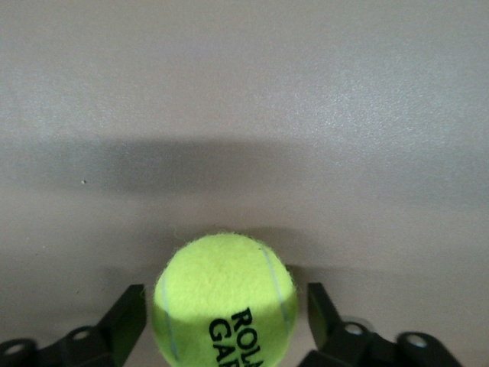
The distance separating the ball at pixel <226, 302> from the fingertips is five centimetres.
